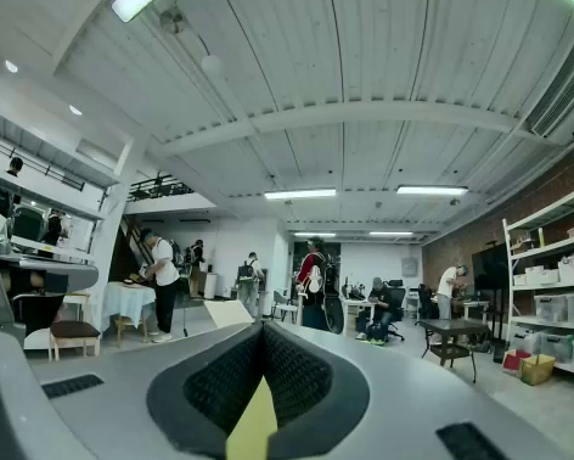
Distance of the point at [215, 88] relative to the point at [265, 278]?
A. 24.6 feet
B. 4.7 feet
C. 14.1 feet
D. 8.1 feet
C
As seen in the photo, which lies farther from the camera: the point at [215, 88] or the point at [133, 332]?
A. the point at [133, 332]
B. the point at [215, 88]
A
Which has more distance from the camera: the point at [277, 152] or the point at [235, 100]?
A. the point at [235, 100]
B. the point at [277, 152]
B
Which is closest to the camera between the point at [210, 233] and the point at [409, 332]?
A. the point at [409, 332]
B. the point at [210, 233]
A
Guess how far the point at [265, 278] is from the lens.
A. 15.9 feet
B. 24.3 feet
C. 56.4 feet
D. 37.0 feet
A
